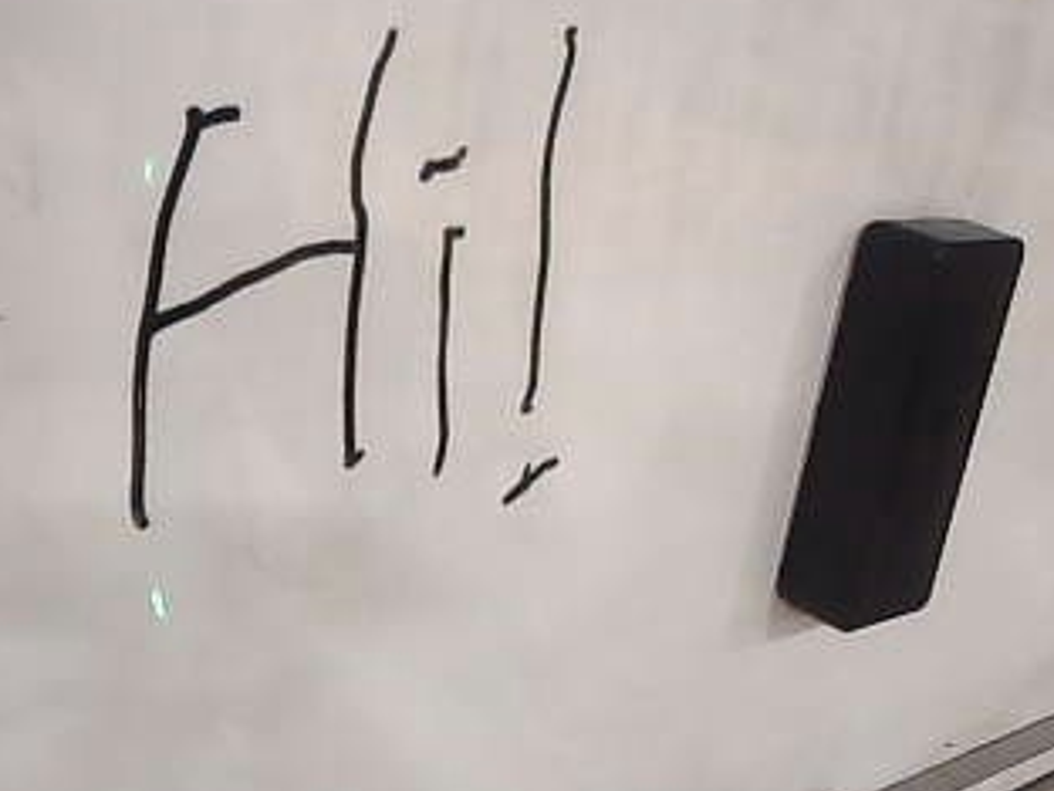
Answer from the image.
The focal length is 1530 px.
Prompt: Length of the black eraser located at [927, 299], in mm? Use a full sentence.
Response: The length of the black eraser located at [927, 299] is about 125 mm.

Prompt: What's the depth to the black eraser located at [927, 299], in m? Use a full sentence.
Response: Measured from the camera, the black eraser located at [927, 299] is 0.435 m away.

